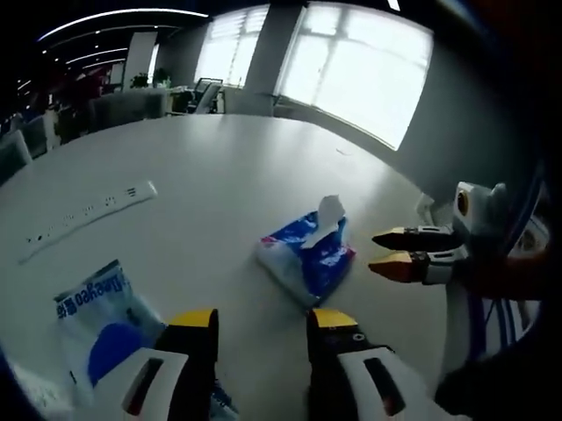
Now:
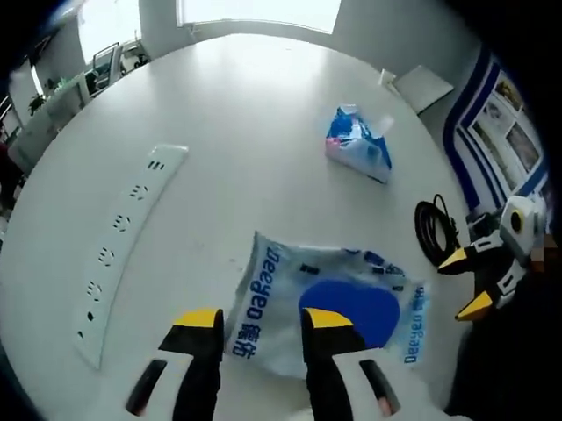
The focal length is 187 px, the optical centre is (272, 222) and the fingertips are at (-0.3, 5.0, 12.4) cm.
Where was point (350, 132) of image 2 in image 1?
[299, 238]
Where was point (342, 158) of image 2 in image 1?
[264, 258]
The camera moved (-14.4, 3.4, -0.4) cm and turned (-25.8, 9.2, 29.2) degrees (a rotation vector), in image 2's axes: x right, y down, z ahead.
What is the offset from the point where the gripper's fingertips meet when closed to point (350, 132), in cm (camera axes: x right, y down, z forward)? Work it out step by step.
In image 1: (299, 238)
Lens distortion: too large to triangulate
Depth: about 22.0 cm
Right of the camera: about 10.9 cm
Down from the camera: about -12.4 cm
Offset = (right, down, depth) - fingertips = (10.9, -12.4, 22.0) - (-0.3, 5.0, 12.4) = (11.2, -17.4, 9.6) cm
If I closed now, would that point be between the fingertips? no
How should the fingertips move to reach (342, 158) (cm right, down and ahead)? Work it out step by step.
In image 1: (264, 258)
Lens distortion: too large to triangulate
Depth: about 23.2 cm
Right of the camera: about 9.7 cm
Down from the camera: about -8.8 cm
Offset = (right, down, depth) - fingertips = (9.7, -8.8, 23.2) - (-0.3, 5.0, 12.4) = (10.0, -13.8, 10.8) cm
If I closed now, would that point be between the fingertips? no
